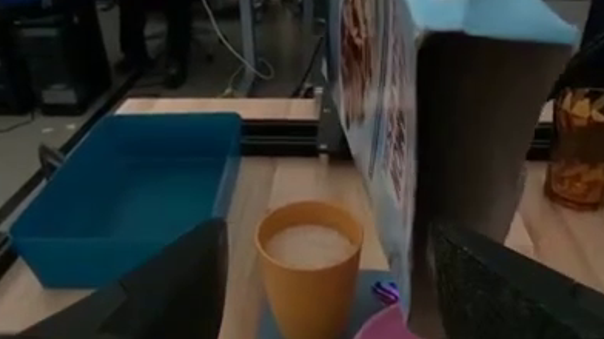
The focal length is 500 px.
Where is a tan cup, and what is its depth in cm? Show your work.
Location: (308, 271)
Opposite edges: (262, 275), (358, 275)
Span in pixels = 358 - 262 = 96 px
Physical span ~ 6.9 cm
Depth = focal length * physical span / span in pixels = 500 * 6.9 / 96 = 35.9 cm
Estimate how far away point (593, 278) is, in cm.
46.0
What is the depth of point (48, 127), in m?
2.811
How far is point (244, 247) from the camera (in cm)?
52.0
